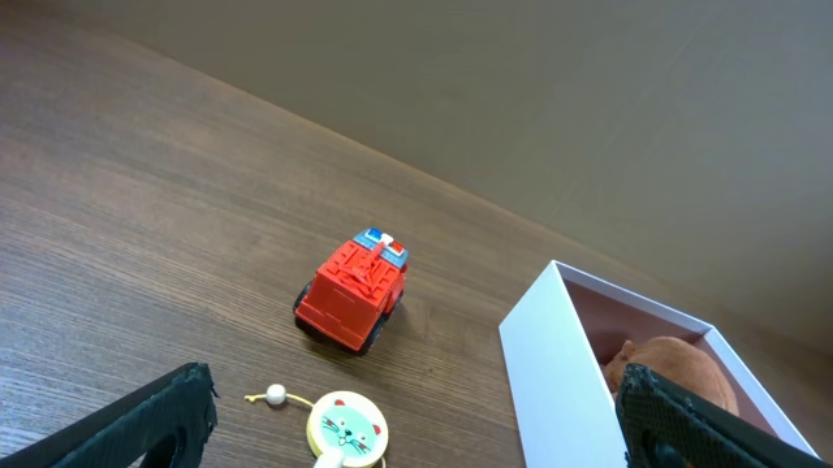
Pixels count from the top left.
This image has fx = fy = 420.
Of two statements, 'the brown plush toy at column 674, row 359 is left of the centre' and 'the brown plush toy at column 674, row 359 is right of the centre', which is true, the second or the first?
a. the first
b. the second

b. the second

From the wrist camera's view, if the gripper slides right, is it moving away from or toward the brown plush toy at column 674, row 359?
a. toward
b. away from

a. toward

